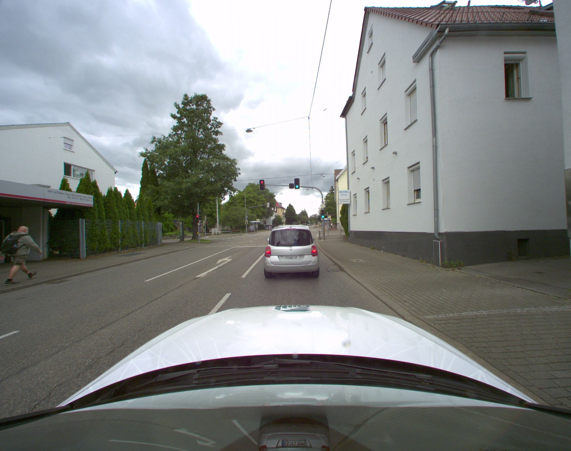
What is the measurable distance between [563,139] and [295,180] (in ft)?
59.2

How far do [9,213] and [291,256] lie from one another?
1622 cm

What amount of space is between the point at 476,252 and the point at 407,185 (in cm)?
319

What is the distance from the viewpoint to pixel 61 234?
460 inches

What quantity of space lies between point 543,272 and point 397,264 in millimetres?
3255

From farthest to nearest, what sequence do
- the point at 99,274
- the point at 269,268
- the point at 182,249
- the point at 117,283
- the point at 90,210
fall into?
the point at 182,249 → the point at 90,210 → the point at 99,274 → the point at 117,283 → the point at 269,268

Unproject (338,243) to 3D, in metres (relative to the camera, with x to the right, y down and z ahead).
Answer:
(3.76, 1.45, 16.40)

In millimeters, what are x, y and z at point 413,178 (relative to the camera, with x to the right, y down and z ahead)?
(4816, -1760, 8319)

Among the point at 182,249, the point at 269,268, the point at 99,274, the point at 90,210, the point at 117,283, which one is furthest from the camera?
the point at 182,249

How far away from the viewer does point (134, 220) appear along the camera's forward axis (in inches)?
613

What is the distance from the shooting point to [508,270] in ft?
18.4

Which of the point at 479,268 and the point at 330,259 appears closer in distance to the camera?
the point at 479,268

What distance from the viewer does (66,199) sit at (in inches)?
401

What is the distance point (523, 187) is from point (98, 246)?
19.5m

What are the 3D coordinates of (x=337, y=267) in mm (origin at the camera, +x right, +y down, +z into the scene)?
(1737, 1553, 7708)

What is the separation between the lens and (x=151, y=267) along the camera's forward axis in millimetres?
9202

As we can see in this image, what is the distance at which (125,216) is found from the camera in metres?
14.7

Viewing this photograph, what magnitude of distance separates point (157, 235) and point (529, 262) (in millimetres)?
22569

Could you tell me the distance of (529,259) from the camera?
6347 mm

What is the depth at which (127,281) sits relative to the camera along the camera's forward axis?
6635 millimetres

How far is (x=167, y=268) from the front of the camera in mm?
8645

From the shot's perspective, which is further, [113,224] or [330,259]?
[113,224]

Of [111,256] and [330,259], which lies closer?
[330,259]
